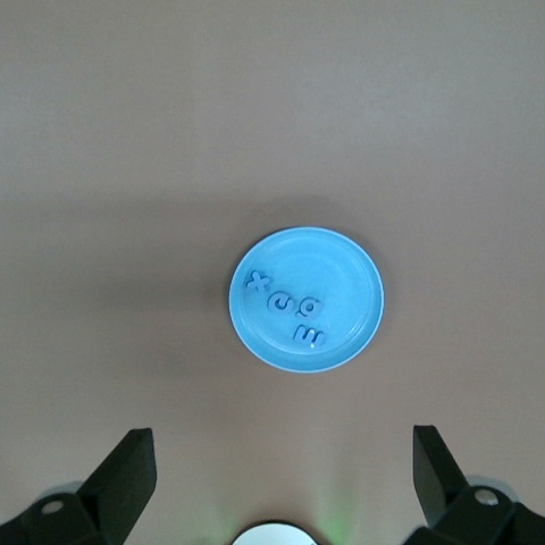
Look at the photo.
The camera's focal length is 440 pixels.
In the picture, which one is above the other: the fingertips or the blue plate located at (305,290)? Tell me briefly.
The blue plate located at (305,290) appears above the fingertips in the picture.
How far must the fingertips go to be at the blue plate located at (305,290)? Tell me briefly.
About 42 cm from the blue plate.
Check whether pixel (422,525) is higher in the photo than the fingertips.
No.
